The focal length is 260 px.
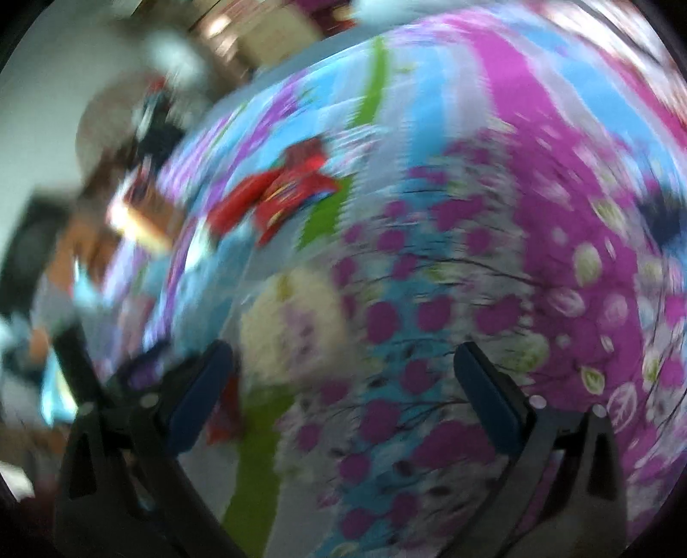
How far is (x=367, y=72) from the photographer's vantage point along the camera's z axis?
0.377 metres

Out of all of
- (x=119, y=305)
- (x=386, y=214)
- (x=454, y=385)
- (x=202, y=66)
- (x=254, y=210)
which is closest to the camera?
(x=454, y=385)

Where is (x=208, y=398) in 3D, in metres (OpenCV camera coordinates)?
(-0.049, 0.047, 0.082)

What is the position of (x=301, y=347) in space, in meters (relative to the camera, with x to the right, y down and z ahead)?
(-0.026, 0.052, 0.177)

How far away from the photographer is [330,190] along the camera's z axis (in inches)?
9.98

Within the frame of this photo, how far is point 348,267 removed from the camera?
196 millimetres

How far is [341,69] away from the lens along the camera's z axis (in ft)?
1.460

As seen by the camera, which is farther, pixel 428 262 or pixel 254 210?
pixel 254 210

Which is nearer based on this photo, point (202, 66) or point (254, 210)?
point (254, 210)

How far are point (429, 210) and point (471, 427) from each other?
14.6 cm

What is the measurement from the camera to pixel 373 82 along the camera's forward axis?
345 mm

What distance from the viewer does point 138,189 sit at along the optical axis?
1.057 feet

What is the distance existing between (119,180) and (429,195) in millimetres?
2220

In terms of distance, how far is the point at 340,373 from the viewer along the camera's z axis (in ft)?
0.518

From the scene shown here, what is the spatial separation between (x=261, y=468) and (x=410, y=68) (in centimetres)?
52.0

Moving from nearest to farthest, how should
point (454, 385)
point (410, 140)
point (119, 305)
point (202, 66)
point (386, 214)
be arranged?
point (454, 385), point (386, 214), point (410, 140), point (119, 305), point (202, 66)

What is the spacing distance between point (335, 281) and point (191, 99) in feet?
8.161

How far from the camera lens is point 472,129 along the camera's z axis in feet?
0.646

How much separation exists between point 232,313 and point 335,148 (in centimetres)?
21.7

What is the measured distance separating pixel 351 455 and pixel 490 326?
0.348ft

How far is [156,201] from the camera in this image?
0.356m

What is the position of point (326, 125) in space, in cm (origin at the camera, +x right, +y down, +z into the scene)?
(-1.7, -21.2, 33.8)

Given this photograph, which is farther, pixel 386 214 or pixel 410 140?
pixel 410 140
